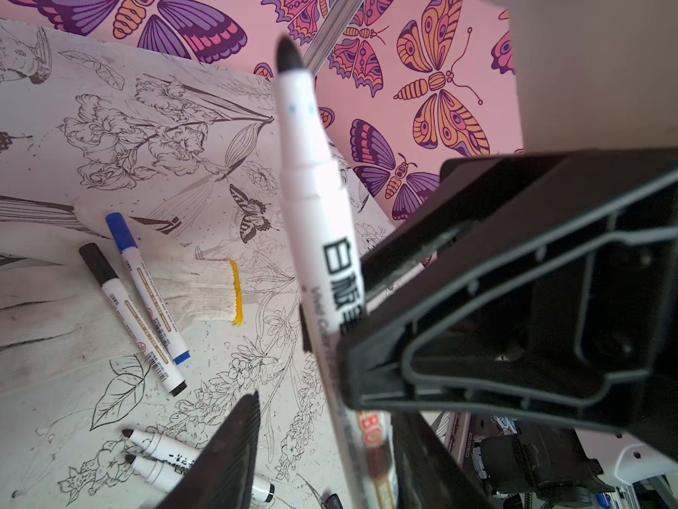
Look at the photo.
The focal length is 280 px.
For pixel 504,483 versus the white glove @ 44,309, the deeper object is pixel 504,483.
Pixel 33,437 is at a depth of 6.8 inches.
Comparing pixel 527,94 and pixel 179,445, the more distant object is pixel 179,445.
